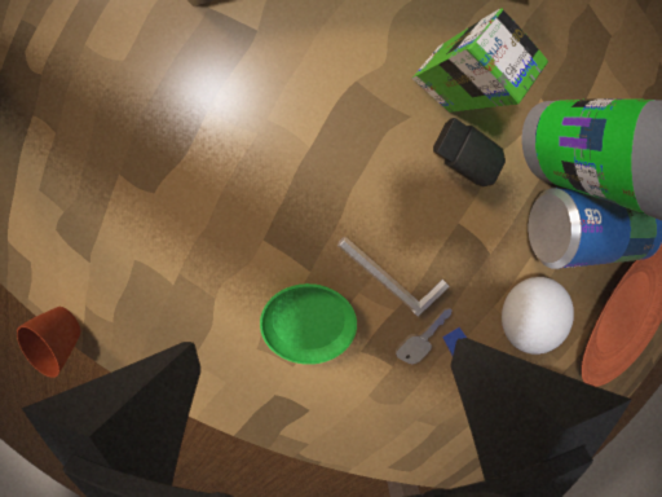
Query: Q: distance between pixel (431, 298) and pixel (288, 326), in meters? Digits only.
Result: 0.099
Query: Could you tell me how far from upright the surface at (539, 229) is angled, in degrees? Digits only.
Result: 0
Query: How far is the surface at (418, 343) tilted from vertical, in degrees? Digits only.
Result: 88
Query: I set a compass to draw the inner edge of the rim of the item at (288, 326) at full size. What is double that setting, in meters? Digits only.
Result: 0.061
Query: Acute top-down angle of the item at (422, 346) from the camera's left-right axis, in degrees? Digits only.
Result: 55
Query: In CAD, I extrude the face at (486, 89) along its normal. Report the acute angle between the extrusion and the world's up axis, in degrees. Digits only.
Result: 90
